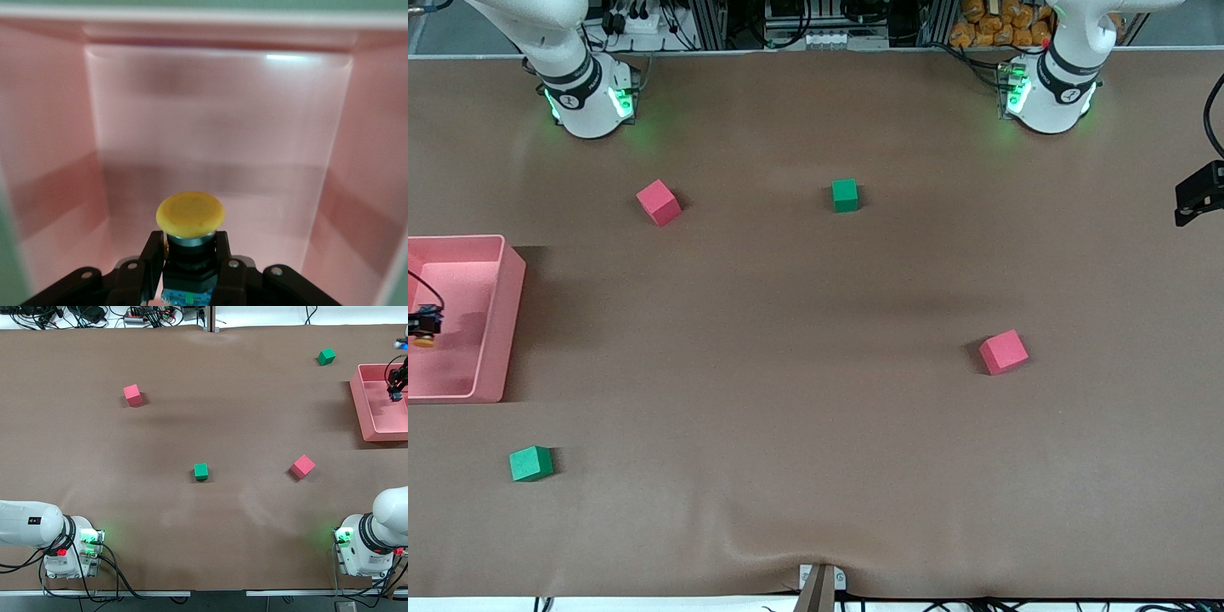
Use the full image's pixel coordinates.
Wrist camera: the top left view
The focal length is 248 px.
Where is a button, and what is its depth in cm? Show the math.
Position in the image: (189, 224)
Edges: (155, 215), (224, 215)
Span in pixels = 224 − 155 = 69 px
Real span ≈ 4.0 cm
Depth = focal length × real span / span in pixels = 248 × 4.0 / 69 = 14.4 cm
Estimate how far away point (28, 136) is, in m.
0.170
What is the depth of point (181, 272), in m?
0.141
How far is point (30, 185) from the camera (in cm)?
17.7
